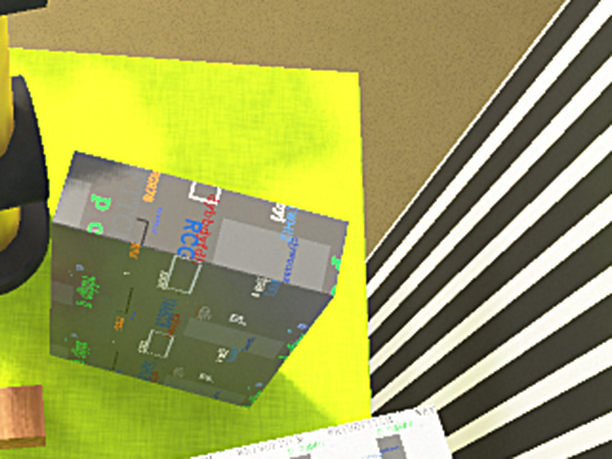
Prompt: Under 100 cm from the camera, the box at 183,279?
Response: yes

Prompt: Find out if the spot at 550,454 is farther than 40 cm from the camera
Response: yes

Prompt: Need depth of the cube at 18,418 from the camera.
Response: 88 cm.

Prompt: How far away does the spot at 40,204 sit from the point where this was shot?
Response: The camera is 97 cm from the spot at 40,204.

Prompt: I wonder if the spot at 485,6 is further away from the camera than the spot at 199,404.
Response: yes

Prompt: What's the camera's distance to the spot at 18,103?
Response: Maybe 80 cm.

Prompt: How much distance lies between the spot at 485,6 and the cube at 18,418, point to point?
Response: Looks like 144 cm.

